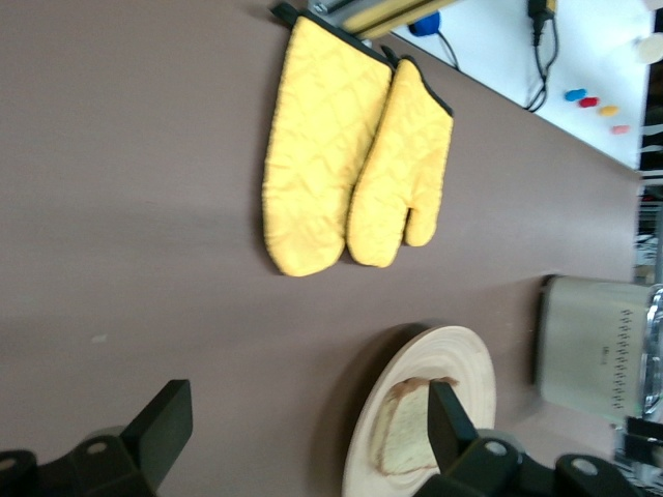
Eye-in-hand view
Do we move right or left to line up with the bread at 401,450?
1) left 2) right
-> 2
lateral delta fingertips to the plate at 450,351
1) 16.0 centimetres to the left 2) 16.0 centimetres to the right
-> 2
What vertical jog, in the end effector's frame, puts the fingertips in line with the bread at 401,450?
1) 19.2 centimetres down 2) 19.2 centimetres up
-> 1
How much farther forward along the tool axis is the plate at 450,351 than the fingertips?
1) 35.3 centimetres 2) 20.2 centimetres 3) 61.5 centimetres
-> 1
